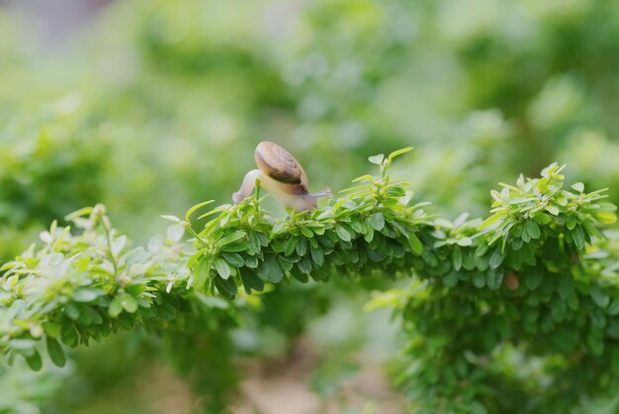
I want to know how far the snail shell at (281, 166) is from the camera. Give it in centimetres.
22.6
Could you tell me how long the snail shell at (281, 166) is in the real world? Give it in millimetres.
14
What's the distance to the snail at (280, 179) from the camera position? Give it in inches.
8.9
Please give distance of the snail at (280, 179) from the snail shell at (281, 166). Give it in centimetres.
0.3
